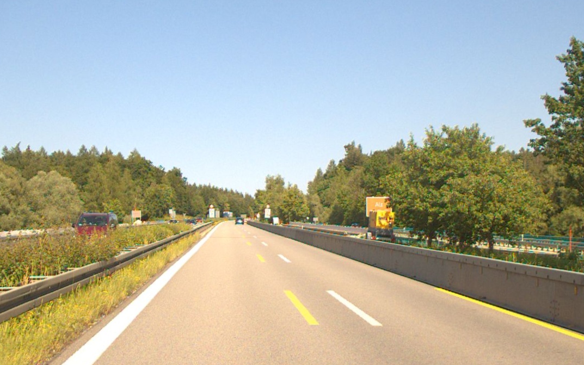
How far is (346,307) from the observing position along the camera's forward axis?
15.1 m

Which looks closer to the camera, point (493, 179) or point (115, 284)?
point (115, 284)

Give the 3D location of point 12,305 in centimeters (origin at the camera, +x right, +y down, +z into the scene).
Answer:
(-302, 126, 930)

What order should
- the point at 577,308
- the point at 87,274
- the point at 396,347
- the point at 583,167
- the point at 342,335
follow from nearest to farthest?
the point at 396,347, the point at 342,335, the point at 577,308, the point at 87,274, the point at 583,167

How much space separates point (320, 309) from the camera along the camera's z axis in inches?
574

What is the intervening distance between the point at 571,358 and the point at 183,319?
5.73 meters

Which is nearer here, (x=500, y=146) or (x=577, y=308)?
(x=577, y=308)

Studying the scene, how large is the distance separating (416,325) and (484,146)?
114 ft

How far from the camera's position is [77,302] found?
12.6 metres

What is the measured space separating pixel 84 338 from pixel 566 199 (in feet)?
75.4

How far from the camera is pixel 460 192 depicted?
45.7 meters

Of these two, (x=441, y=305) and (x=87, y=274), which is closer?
(x=87, y=274)

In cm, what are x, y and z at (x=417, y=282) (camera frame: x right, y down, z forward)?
(296, 224, 2079)

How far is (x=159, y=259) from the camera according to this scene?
25.2 meters

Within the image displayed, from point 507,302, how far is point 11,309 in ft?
30.5

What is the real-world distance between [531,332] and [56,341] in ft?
20.4

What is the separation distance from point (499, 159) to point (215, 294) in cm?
3056

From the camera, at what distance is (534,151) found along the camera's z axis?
31.2 metres

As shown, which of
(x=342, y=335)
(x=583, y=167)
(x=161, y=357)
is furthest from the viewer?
(x=583, y=167)

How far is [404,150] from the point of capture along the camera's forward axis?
4686 cm

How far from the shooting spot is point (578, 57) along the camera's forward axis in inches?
1223

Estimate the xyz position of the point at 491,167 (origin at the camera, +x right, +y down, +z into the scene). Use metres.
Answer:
(9.88, -0.68, 44.24)

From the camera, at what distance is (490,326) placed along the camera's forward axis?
1249 centimetres
